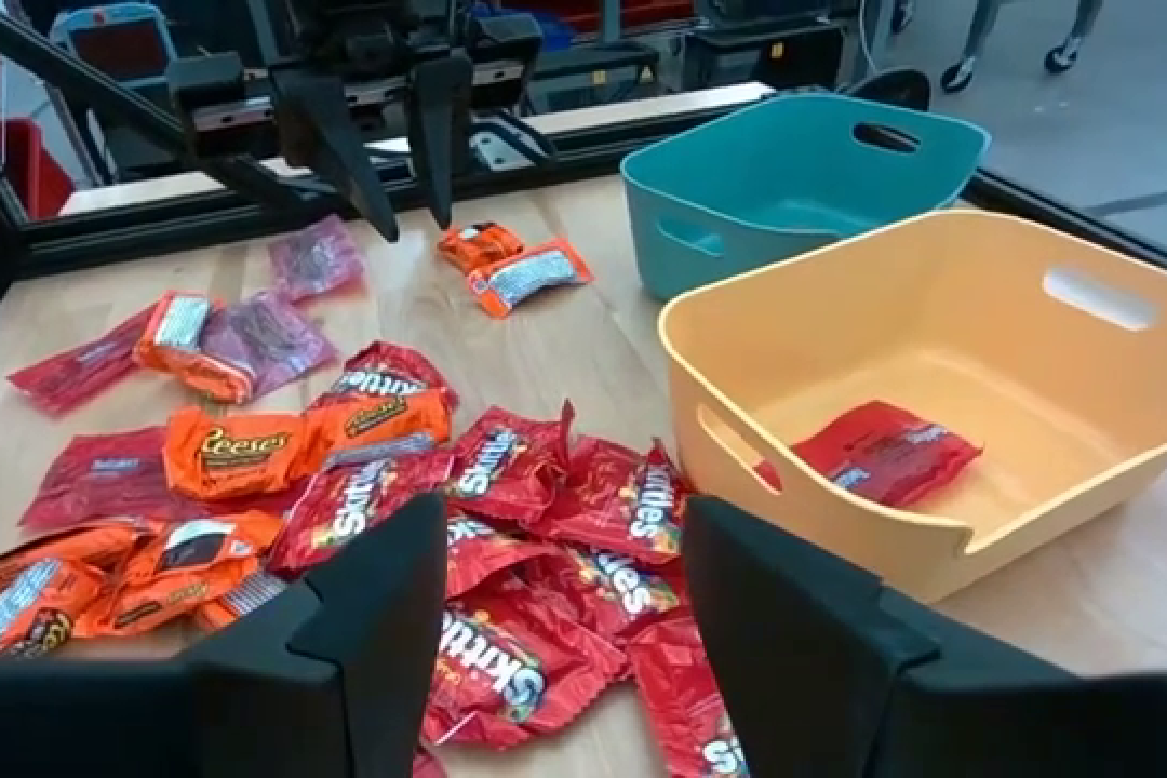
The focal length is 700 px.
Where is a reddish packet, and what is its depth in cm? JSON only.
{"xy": [880, 452], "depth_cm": 31.5}
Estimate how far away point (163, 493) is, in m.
0.335
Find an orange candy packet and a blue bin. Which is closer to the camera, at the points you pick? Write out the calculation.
Orange candy packet: at (232, 454), depth ≈ 34.2 cm
Blue bin: at (781, 180), depth ≈ 52.2 cm
Depths: 34.2 < 52.2
Answer: orange candy packet
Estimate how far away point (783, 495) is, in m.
0.240
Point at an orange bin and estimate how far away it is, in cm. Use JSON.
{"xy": [967, 316], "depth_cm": 35.8}
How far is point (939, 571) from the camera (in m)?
0.228
